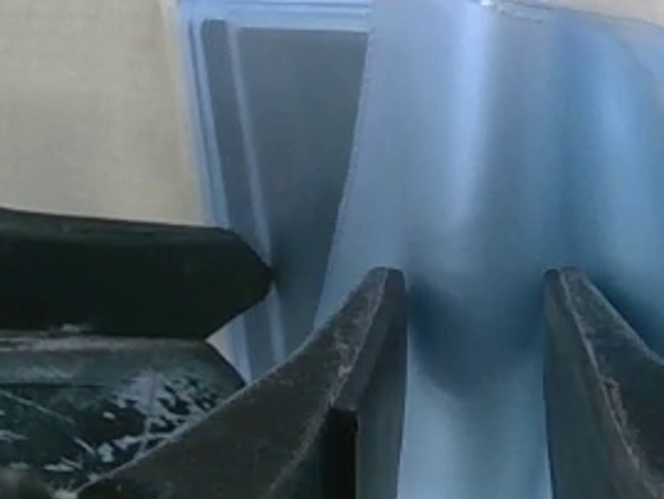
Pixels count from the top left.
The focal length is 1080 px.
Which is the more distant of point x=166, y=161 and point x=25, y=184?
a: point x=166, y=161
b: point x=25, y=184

b

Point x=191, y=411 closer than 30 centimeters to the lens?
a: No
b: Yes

b

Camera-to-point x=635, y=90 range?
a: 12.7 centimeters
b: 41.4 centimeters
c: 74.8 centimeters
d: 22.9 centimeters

a

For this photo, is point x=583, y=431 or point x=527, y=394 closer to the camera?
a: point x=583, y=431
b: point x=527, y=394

a

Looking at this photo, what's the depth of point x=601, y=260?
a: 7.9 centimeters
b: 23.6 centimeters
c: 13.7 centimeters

c

